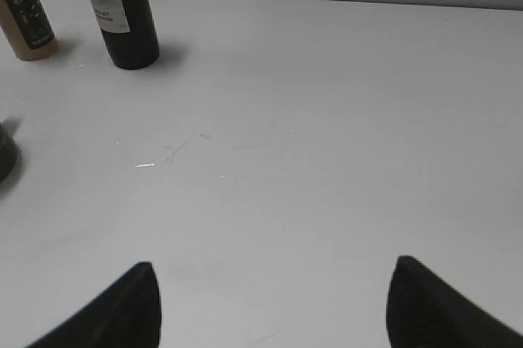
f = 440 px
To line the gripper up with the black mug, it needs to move 24.5 cm to the left.
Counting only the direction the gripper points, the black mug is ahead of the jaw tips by 29.8 cm.
